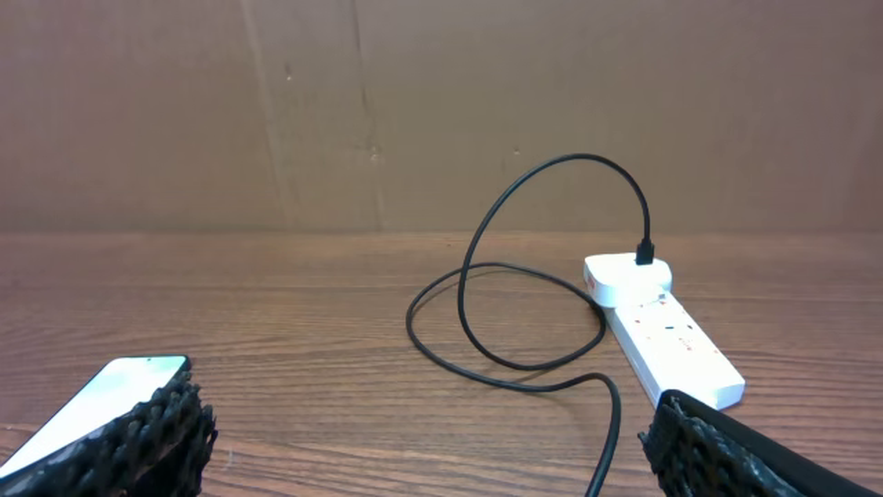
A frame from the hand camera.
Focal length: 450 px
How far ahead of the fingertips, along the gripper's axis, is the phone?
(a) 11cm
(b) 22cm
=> (b)
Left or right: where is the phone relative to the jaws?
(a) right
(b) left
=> (b)
